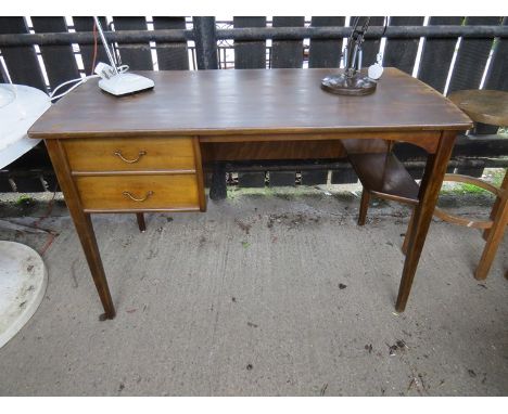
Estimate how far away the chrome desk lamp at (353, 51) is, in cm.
139.1
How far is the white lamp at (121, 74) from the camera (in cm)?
138.0
